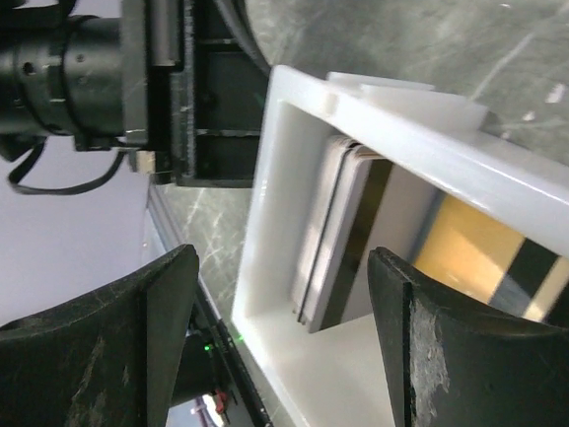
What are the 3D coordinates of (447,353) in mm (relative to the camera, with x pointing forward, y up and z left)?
(69, -25, -29)

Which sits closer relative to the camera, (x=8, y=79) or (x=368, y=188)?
(x=368, y=188)

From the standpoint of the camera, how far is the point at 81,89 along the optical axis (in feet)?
0.566

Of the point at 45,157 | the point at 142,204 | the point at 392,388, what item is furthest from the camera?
the point at 142,204

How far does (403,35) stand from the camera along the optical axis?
0.179 m

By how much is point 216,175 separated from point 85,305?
9.4cm

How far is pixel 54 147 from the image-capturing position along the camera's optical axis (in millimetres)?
487

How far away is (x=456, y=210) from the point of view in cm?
15.4

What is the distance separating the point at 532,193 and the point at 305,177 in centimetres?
8.7

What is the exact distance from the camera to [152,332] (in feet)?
0.337

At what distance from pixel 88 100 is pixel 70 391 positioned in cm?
14.4

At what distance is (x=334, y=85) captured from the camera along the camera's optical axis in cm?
11.3

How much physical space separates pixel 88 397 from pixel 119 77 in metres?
0.138

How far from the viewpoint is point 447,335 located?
0.069m

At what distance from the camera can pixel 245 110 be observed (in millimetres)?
171

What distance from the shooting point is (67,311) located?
3.37 inches

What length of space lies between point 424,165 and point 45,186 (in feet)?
1.818

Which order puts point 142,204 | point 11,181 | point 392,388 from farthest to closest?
point 142,204, point 11,181, point 392,388

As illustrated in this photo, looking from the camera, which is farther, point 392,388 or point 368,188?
point 368,188

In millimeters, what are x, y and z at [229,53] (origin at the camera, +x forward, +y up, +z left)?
(168, 70, 24)

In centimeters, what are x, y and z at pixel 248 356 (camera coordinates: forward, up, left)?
(37.0, -13.5, 3.4)

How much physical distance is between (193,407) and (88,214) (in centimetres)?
31.2

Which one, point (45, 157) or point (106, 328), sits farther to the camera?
point (45, 157)
